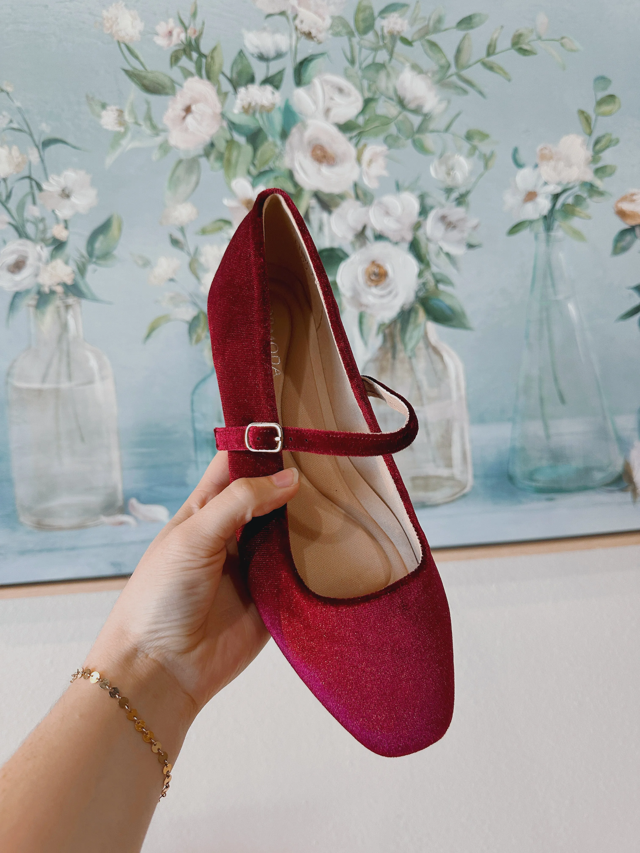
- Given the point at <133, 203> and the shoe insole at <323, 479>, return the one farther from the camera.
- the point at <133, 203>
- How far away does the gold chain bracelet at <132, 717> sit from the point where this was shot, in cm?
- 24.9 centimeters, roughly.
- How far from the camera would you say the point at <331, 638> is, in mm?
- Approximately 255 millimeters.
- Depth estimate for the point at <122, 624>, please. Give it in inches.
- I'd estimate 10.3 inches.
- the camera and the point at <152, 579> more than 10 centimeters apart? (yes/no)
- yes
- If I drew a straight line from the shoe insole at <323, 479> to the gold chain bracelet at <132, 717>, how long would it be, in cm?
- My estimate is 13.5 centimeters.
